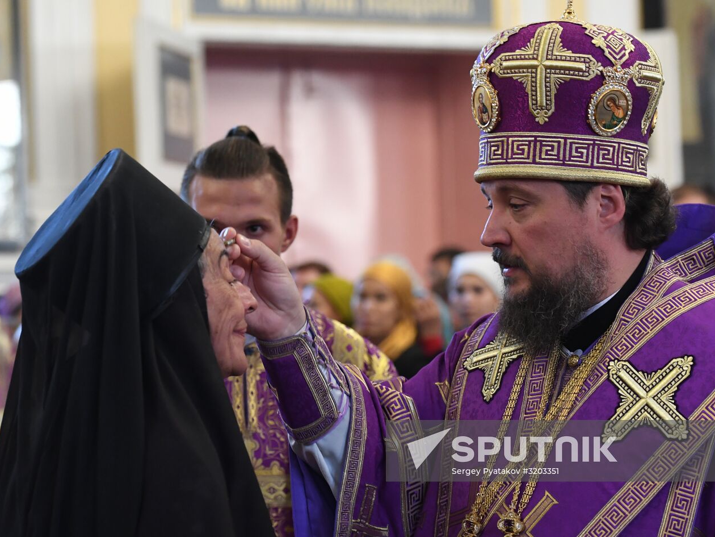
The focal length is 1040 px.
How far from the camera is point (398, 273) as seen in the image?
6082 millimetres

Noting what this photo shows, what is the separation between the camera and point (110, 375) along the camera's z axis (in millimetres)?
1767

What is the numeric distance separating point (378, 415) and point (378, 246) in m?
7.88

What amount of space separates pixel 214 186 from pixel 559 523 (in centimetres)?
130

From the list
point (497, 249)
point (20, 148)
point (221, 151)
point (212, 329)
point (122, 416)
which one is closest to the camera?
point (122, 416)

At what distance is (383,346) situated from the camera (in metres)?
5.83

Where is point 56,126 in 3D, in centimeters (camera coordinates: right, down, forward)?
(-240, -113, 827)

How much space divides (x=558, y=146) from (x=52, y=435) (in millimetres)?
1306

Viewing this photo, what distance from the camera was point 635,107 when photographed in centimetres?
246

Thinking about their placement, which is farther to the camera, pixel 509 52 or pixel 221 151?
pixel 221 151

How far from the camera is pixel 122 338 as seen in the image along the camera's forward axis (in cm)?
178

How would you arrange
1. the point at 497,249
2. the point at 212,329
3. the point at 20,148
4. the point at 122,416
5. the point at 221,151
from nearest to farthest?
the point at 122,416, the point at 212,329, the point at 497,249, the point at 221,151, the point at 20,148

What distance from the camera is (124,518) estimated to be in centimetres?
174

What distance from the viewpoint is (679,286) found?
243 centimetres

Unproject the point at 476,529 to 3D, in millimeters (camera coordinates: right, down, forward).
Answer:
(273, 596, 2367)

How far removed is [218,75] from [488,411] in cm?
771

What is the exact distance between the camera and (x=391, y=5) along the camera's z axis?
29.3 ft

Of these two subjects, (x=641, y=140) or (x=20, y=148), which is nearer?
(x=641, y=140)

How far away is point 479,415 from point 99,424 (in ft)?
3.45

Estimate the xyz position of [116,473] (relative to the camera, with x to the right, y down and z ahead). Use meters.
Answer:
(-0.41, 0.35, 1.76)

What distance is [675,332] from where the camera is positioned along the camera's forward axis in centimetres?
234

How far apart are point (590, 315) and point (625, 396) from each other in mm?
237

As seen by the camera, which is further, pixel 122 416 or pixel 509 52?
pixel 509 52
